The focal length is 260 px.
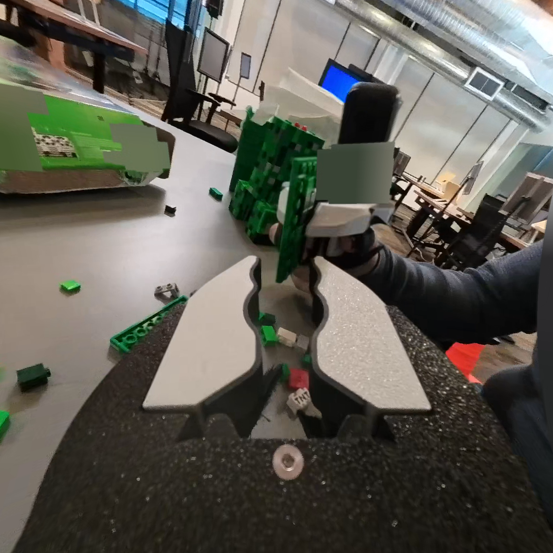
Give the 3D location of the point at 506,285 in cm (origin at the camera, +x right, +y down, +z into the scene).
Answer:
(29.2, 1.2, 32.3)

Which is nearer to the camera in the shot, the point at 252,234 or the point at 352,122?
the point at 352,122

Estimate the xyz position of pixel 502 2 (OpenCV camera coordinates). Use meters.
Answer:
(2.836, -3.406, 3.226)

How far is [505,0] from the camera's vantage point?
321.1 centimetres

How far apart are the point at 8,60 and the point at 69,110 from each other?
0.12 metres

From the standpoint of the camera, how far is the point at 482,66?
181.19 inches

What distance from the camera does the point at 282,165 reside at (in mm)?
339

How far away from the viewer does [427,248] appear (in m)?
4.00

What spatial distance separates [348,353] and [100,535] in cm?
6.1

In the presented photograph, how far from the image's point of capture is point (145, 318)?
0.19 metres

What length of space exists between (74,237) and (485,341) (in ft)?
1.66

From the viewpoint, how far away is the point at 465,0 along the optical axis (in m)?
3.35

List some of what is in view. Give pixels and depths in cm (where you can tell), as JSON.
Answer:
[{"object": "green tile", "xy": [70, 286], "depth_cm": 18.9}, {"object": "tall green lego build", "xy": [267, 168], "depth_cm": 33.7}, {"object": "long green plate", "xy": [147, 325]}, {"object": "red brick", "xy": [298, 377], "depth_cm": 20.1}, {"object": "dark green brick", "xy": [33, 376], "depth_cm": 13.4}]

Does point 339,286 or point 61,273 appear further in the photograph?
point 61,273

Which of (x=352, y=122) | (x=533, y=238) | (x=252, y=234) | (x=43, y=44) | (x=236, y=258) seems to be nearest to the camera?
(x=352, y=122)

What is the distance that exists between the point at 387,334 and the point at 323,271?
3.9 cm

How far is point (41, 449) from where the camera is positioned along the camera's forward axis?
120 mm

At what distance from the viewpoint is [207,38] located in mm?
2195
